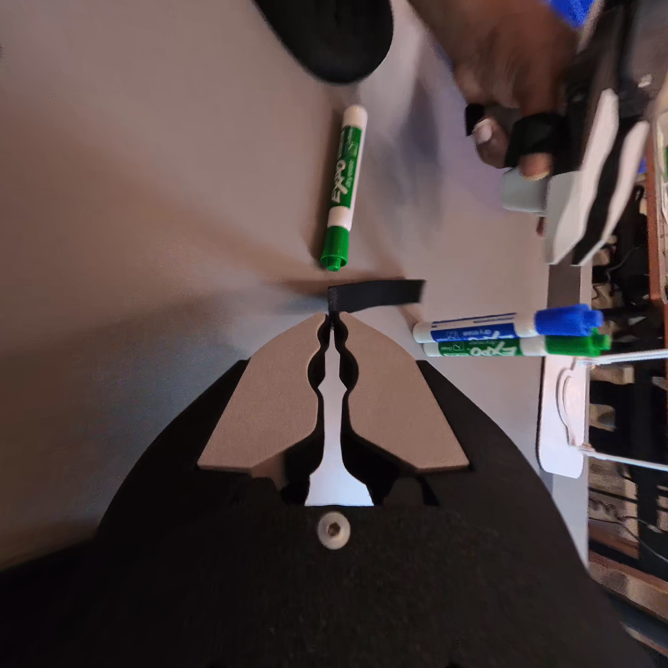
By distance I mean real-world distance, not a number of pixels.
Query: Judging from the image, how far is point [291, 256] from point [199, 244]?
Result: Estimated: 0.055 m.
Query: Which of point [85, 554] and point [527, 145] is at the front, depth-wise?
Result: point [85, 554]
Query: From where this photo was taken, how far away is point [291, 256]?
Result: Point [291, 256] sits about 0.186 m away.
